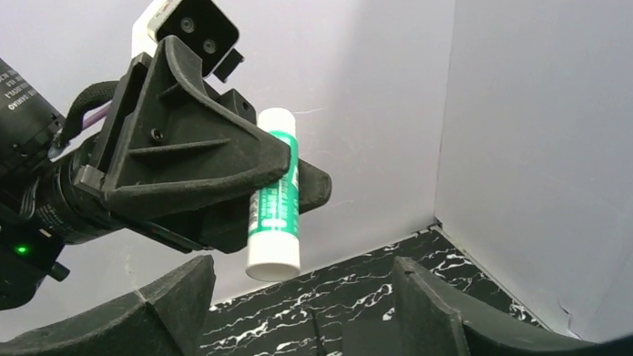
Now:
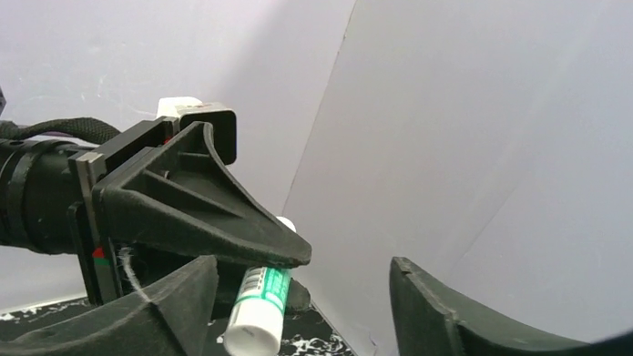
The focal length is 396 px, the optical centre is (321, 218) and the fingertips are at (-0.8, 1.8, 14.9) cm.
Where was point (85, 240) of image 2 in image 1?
[131, 225]
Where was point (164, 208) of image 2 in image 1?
[150, 188]
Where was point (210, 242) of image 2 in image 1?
[201, 193]
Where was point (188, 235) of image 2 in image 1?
[182, 197]
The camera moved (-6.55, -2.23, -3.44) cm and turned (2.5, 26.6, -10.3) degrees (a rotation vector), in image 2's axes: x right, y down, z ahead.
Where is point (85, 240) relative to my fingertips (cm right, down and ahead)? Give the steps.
In image 1: (131, 225)
Lens distortion: small
Corrected for the turn = (131, 225) rotated by (-2.5, -26.6, 10.3) degrees = (-187, 178)
Parallax in x = -187 − 85 = -272 px
Pixels from centre = -187 − 321 = -508 px
Depth = (focal length × move right − pixels from centre × move ahead) ÷ parallax = (396 × (-6.55) − (-508) × (-3.44)) ÷ (-272) = (-2593.8 − 1747.52) ÷ (-272) = -4341.32 ÷ (-272) = 16.0 cm
Right of the camera = (x − centre x) × depth ÷ focal length = (85 − 321) × 16.0 ÷ 396 = -9.5 cm
Down from the camera = (y − centre y) × depth ÷ focal length = (240 − 218) × 16.0 ÷ 396 = 0.9 cm
Offset = (right, down, depth) − fingertips = (-9.5, 0.9, 16.0) − (-0.8, 1.8, 14.9) = (-8.7, -0.9, 1.1) cm
Would the fingertips close on that exact spot? no
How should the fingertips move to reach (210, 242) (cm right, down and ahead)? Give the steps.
In image 1: (201, 193)
Lens distortion: small
Corrected for the turn = (201, 193) rotated by (-2.5, -26.6, 10.3) degrees = (-44, 158)
Parallax in x = -44 − 210 = -254 px
Pixels from centre = -44 − 321 = -365 px
Depth = (focal length × move right − pixels from centre × move ahead) ÷ parallax = (396 × (-6.55) − (-365) × (-3.44)) ÷ (-254) = (-2593.8 − 1255.6) ÷ (-254) = -3849.4 ÷ (-254) = 15.2 cm
Right of the camera = (x − centre x) × depth ÷ focal length = (210 − 321) × 15.2 ÷ 396 = -4.3 cm
Down from the camera = (y − centre y) × depth ÷ focal length = (242 − 218) × 15.2 ÷ 396 = 0.9 cm
Offset = (right, down, depth) − fingertips = (-4.3, 0.9, 15.2) − (-0.8, 1.8, 14.9) = (-3.5, -0.9, 0.3) cm
Would the fingertips close on that exact spot? maybe
